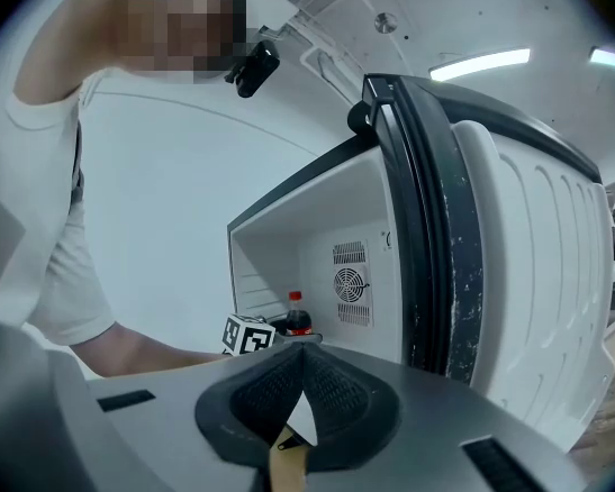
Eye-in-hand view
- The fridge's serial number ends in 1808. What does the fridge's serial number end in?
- 1808
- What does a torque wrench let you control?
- How tightly a fastener is turned
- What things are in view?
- An open fridge, a bottle, a marker cube, a gripper and a person
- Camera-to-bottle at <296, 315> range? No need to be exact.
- 14 inches
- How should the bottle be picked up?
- Grip it gently but firmly around its body and keep it upright as you lift it out.
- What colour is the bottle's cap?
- Red
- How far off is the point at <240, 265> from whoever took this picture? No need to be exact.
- 16 inches
